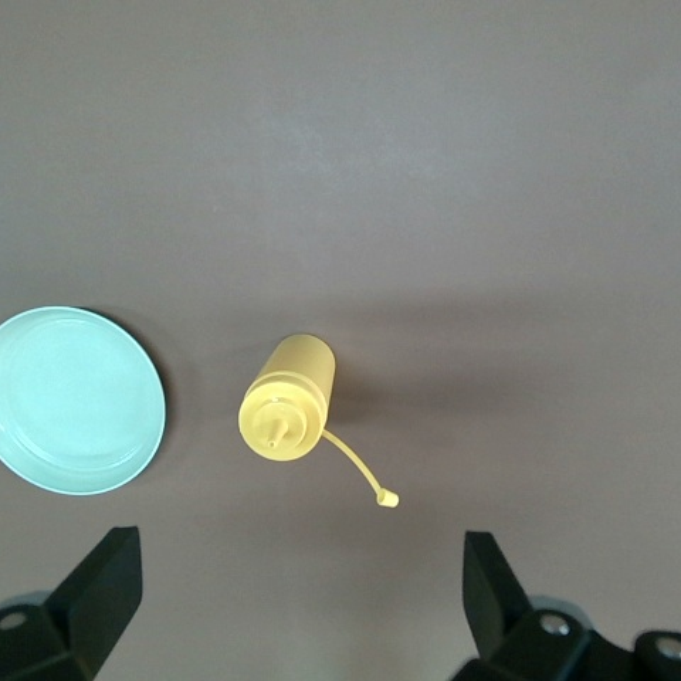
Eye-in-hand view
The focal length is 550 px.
Identify whether the yellow squeeze bottle at (288, 397) is left or right of the gripper in the image.
Left, as far as I can tell.
How far ahead of the fingertips is the yellow squeeze bottle at (288, 397), measured along the gripper's pointing direction?
I'd say 22.8 centimeters.
